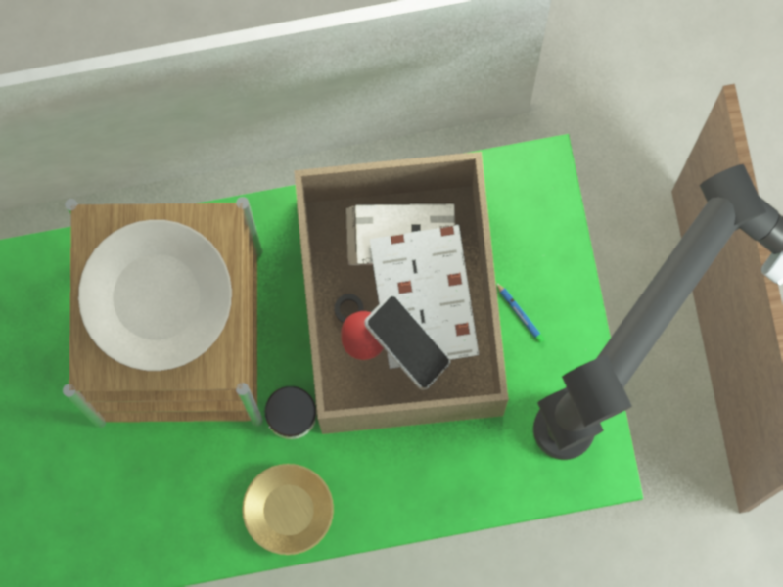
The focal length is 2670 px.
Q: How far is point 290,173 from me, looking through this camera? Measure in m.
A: 5.26 m.
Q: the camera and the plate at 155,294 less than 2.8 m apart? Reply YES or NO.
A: NO.
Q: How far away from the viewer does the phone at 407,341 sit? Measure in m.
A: 4.24 m.
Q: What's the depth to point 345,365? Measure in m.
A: 4.43 m.
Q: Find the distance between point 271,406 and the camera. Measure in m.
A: 4.38 m.
